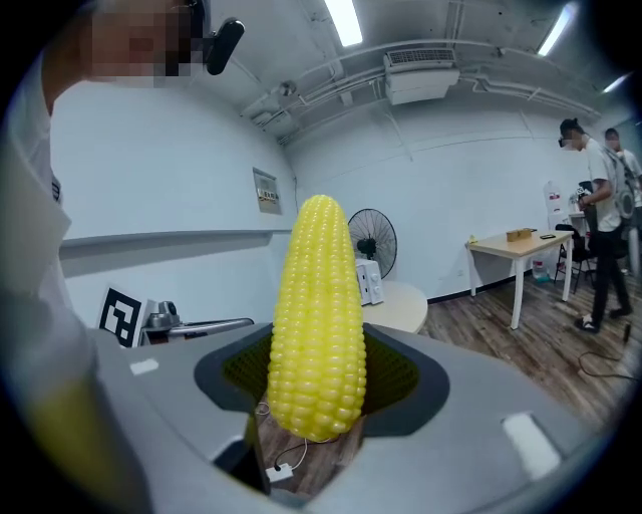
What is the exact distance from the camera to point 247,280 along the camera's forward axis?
1362 mm

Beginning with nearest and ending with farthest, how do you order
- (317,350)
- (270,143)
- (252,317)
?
(317,350) → (252,317) → (270,143)

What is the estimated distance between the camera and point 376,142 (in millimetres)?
1810

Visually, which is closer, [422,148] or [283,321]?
[283,321]

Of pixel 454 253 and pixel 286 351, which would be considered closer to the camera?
pixel 286 351

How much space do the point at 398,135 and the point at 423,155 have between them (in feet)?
1.481

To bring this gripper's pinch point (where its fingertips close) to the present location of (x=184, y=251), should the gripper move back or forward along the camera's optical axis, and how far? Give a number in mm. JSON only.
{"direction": "forward", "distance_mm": 767}

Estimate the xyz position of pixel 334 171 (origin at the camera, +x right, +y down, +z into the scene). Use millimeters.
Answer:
(179, -1190, 2077)

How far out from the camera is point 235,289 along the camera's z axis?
1.219 meters

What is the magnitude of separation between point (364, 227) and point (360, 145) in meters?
1.320

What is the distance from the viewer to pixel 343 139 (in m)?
1.946

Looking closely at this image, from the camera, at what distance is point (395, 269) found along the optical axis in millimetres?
1970

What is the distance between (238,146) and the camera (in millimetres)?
1305

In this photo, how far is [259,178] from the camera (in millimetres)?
1628

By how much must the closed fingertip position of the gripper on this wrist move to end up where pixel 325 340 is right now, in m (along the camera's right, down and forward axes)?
(0.008, -0.010, -0.039)

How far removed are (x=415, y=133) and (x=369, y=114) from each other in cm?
72.8

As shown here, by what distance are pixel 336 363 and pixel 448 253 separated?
7.742ft

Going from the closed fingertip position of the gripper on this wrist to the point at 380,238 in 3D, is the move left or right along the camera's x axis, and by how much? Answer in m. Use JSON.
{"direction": "right", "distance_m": 0.625}

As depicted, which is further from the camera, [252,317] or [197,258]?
[252,317]

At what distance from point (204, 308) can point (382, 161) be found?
2.567 metres

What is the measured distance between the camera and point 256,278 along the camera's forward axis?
1.473 meters

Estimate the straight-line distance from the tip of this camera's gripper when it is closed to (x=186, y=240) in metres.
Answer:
1.282

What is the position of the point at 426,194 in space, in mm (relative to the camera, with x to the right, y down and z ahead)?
(1382, -763, 1705)

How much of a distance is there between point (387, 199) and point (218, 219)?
195.4cm

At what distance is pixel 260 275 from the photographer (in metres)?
1.529

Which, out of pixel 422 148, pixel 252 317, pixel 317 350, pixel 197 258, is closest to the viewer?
pixel 317 350

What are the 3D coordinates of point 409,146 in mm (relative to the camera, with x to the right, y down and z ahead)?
(1205, -1460, 1669)
